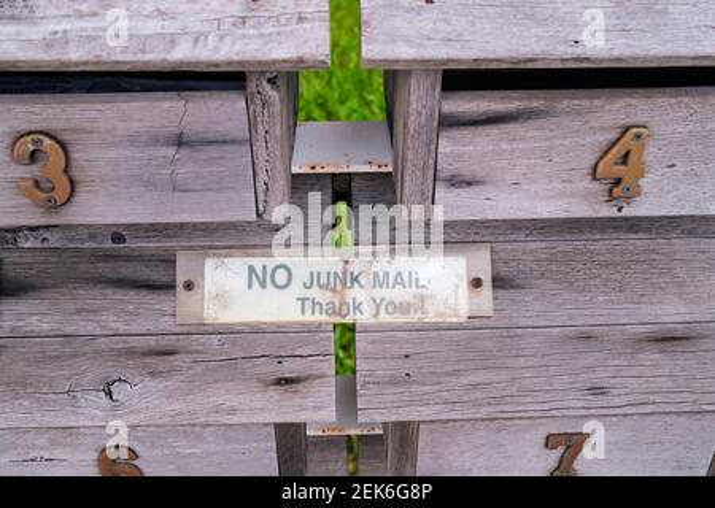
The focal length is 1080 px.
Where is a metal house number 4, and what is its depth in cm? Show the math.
Pixel: (625, 162)
Edge pixels: (615, 199), (637, 127)
Size in pixels = √((637 − 615)² + (199 − 127)²) = 75 px
True size ≈ 4.7 cm
Depth = focal length × true size / size in pixels = 1080 × 4.7 / 75 = 67.7 cm
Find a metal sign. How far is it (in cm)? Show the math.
Pixel: (332, 289)
Edge pixels: (180, 289), (488, 289)
Size in pixels = 488 − 180 = 308 px
True size ≈ 21.9 cm
Depth = focal length × true size / size in pixels = 1080 × 21.9 / 308 = 76.8 cm
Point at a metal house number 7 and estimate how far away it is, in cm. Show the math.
Pixel: (569, 451)
Edge pixels: (561, 475), (571, 434)
Size in pixels = √((571 − 561)² + (475 − 434)²) = 42 px
True size ≈ 3.4 cm
Depth = focal length × true size / size in pixels = 1080 × 3.4 / 42 = 87.4 cm
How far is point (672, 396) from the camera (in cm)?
82.0
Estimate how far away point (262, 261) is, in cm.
76.2
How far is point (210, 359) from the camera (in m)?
0.792
